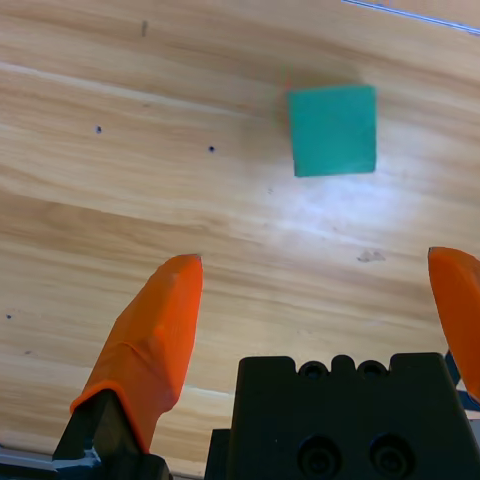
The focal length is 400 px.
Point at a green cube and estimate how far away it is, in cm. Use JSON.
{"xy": [331, 119], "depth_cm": 18.4}
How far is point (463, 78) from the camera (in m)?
0.21
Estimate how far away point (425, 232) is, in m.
0.25
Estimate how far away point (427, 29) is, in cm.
20.2
